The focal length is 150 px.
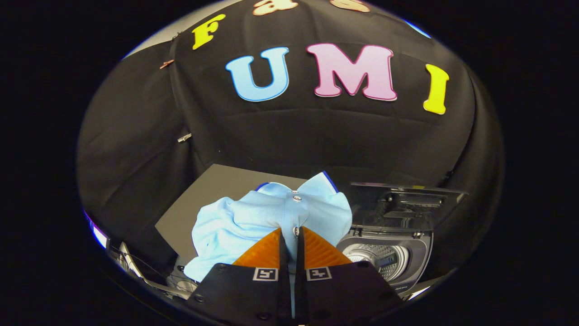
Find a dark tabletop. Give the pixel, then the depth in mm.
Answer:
(212, 190), 381 mm

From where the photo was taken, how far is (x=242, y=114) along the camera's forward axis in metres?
0.777

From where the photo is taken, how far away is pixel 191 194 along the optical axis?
384 mm

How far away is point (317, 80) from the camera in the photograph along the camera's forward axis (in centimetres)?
54.5

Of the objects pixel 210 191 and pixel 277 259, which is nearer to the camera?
pixel 277 259

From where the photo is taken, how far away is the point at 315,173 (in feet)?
3.136

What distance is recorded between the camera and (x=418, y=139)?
0.550m

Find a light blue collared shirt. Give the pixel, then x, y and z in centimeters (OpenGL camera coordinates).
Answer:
(253,222), at (-4.3, -6.6, -14.8)

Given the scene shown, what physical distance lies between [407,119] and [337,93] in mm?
371

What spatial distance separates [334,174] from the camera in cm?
91.2

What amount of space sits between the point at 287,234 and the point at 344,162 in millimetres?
767

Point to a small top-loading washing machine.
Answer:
(389, 258)

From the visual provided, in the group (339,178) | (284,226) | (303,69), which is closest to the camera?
(284,226)

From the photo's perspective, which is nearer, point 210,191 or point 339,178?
point 210,191

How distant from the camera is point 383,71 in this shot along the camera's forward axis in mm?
399

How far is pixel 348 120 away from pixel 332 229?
2.102 feet

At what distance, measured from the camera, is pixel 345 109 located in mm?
608

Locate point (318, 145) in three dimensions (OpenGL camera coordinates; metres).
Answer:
(0.136, 0.150, -0.796)

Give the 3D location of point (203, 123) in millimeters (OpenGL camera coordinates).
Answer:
(-642, 371, -876)

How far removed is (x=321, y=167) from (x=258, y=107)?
54.5 centimetres
